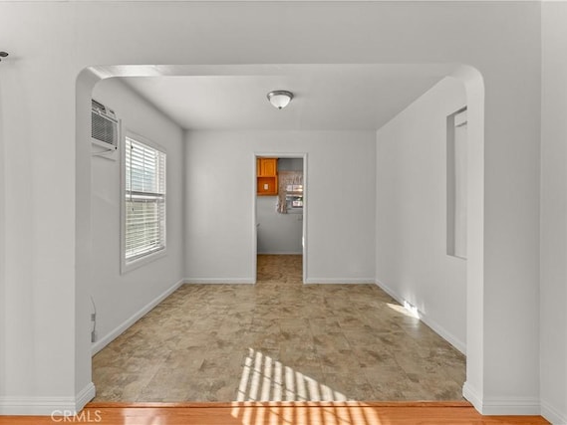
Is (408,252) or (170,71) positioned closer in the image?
(170,71)

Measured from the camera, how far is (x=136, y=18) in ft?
7.04

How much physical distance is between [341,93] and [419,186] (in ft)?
4.39

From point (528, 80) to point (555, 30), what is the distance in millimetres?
275

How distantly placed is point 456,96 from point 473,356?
2133 mm

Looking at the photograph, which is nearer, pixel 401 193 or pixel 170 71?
pixel 170 71

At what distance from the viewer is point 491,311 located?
7.12 feet

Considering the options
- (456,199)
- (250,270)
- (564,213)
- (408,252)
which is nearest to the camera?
(564,213)

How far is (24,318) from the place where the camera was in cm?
213

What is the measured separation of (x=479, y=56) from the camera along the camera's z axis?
7.11 feet

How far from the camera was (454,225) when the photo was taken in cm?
343

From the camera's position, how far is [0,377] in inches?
83.4

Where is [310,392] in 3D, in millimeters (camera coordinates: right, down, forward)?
(173, 1169, 2399)

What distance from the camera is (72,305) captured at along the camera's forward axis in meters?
2.14

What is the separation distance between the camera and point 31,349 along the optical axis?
213 cm

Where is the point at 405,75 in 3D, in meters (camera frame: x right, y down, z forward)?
(0.78, -0.88, 2.38)

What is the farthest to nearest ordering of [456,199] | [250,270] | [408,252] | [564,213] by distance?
[250,270] → [408,252] → [456,199] → [564,213]

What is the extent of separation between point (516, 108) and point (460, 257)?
1.48 m

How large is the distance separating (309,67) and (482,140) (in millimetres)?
1109

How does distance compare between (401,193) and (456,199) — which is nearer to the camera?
(456,199)

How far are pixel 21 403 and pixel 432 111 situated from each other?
158 inches

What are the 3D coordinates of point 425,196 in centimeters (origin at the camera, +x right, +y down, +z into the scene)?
(150, -17, 396)

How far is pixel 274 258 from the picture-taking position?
29.3ft
